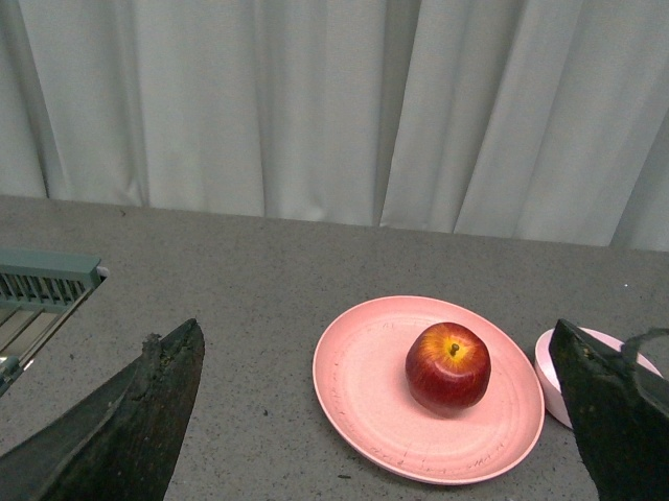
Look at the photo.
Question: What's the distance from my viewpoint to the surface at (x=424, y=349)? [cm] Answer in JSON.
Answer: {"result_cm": 38.3}

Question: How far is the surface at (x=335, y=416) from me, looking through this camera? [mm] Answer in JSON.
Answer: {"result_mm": 383}

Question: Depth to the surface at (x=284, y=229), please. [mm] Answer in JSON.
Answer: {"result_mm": 707}

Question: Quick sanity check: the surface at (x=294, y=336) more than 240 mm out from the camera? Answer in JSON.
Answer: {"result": true}

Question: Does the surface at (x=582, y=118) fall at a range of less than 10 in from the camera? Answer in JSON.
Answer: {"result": false}

